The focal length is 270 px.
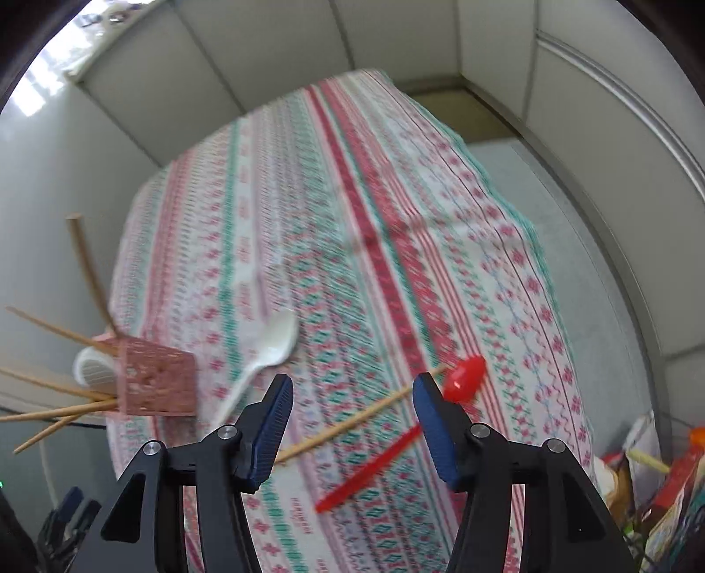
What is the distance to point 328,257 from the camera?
25.3 centimetres

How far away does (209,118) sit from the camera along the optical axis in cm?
67.0

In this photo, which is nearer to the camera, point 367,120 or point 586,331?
point 367,120

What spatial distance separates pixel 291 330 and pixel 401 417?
0.115 m

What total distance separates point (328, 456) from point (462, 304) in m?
0.169

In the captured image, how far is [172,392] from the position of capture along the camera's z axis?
8.38 inches

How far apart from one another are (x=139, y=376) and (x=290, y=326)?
0.146 m

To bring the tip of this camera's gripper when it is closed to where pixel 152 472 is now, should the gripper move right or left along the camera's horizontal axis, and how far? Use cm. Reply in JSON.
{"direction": "left", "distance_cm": 5.7}

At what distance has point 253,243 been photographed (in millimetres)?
291

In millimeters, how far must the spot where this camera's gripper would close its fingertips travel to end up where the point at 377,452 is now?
104

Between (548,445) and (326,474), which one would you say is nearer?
(548,445)

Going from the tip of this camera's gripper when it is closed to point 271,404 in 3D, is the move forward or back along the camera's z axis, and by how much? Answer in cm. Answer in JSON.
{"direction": "back", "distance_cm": 3.8}

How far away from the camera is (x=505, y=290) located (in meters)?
0.209

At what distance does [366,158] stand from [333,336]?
21.7 centimetres

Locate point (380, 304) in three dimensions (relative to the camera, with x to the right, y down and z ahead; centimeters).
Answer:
(2.3, -0.5, 23.1)

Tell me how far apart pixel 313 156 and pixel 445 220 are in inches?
7.84

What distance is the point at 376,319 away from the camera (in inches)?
8.97

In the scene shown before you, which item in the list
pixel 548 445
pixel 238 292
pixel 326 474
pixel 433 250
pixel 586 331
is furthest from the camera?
pixel 586 331

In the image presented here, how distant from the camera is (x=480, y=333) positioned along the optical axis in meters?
0.205

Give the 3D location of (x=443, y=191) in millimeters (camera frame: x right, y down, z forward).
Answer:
(92, -122, 250)

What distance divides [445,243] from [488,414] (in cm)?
15.2

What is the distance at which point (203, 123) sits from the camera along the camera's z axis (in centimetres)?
68.0

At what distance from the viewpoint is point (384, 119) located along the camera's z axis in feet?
1.021

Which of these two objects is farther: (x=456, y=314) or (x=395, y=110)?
(x=395, y=110)

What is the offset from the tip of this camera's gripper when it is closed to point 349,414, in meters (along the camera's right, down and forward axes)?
(-0.005, 0.048, 0.081)

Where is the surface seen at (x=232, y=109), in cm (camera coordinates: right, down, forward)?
(-41.5, -68.8, 67.3)

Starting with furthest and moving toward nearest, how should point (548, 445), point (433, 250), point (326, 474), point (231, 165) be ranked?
point (231, 165)
point (433, 250)
point (326, 474)
point (548, 445)
